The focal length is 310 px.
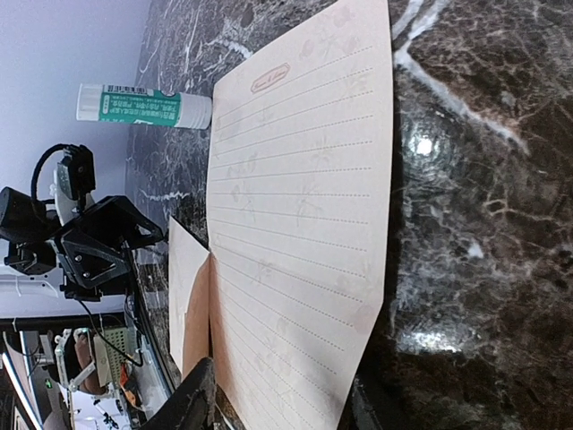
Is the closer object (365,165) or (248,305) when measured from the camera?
(365,165)

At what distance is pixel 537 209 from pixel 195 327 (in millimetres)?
197

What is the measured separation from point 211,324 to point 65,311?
80.1 centimetres

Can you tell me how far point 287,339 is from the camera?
0.125 meters

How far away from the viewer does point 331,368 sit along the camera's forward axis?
10.1 centimetres

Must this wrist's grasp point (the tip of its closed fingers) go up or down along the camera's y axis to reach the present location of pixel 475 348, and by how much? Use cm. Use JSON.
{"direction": "up", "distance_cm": 1.9}

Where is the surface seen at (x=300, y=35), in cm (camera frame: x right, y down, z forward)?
(0.9, -7.6, 11.5)

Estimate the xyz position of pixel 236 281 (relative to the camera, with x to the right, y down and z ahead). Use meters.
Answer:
(-0.023, 0.036, 0.165)

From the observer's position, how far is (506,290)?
55 mm

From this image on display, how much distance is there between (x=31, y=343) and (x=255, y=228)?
109.8 centimetres

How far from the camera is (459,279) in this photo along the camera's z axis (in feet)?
0.213

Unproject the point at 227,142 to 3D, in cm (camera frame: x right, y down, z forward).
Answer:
(-2.9, -4.2, 17.2)

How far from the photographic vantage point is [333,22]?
98 mm

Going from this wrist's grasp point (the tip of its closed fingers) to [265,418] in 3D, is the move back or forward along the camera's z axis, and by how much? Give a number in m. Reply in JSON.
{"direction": "forward", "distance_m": 0.048}

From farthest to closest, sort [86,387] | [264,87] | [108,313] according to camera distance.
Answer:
[86,387], [108,313], [264,87]

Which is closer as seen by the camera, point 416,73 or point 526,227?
point 526,227

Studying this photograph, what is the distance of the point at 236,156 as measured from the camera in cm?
16.3

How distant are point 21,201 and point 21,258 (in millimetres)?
109

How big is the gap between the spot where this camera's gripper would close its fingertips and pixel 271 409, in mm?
63

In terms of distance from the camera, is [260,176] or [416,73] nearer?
[416,73]

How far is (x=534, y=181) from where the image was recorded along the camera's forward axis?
0.162ft

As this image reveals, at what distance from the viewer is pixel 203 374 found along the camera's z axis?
0.080m

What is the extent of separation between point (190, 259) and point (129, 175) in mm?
472

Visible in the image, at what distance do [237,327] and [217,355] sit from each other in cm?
4.8

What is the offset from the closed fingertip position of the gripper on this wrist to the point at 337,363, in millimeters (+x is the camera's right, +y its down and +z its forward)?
(20, 0, 5)

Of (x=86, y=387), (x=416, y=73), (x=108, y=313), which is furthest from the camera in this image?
(x=86, y=387)

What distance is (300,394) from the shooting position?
116 millimetres
